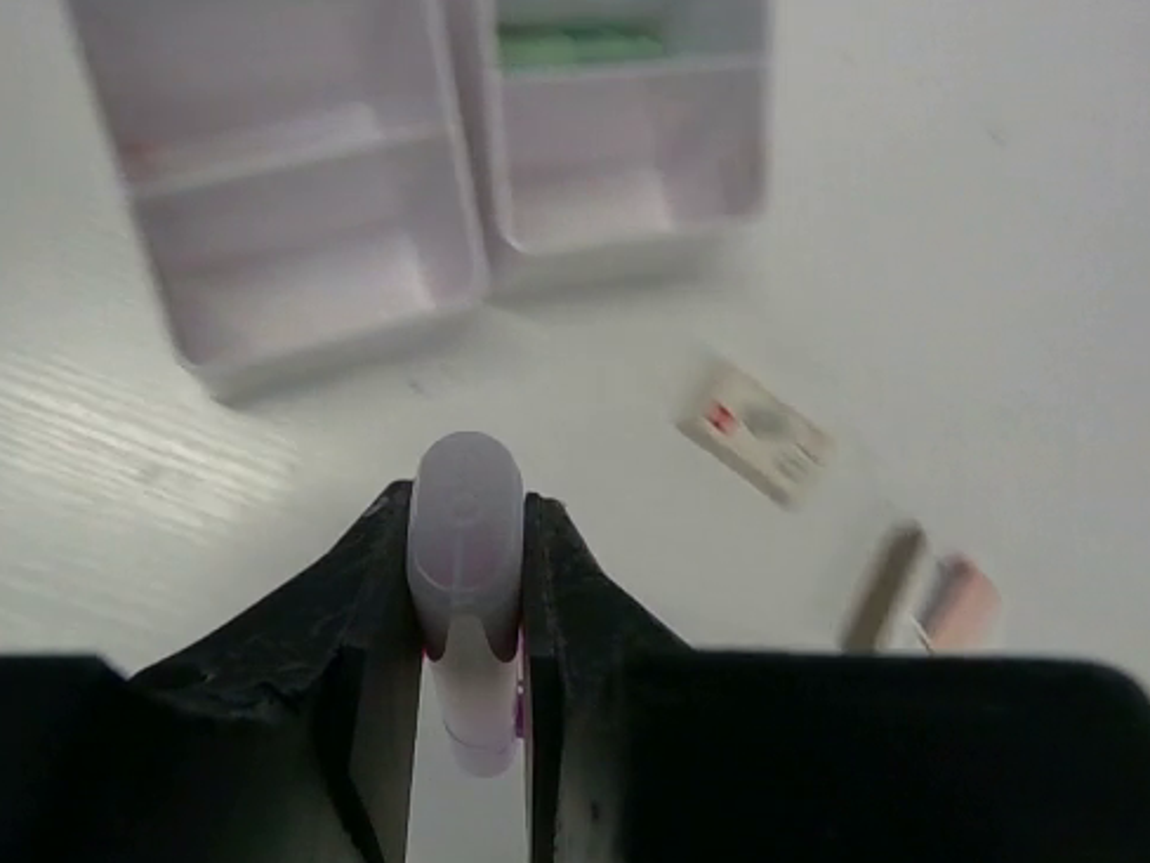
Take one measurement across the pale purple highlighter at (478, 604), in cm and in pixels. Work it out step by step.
True span ~ 1.1 cm
Endpoints: (413, 602), (519, 606)
Span in the image = sqrt((519 - 413)**2 + (606 - 602)**2) = 106 px
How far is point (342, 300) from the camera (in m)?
0.343
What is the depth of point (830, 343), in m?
0.392
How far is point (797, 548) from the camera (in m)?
0.375
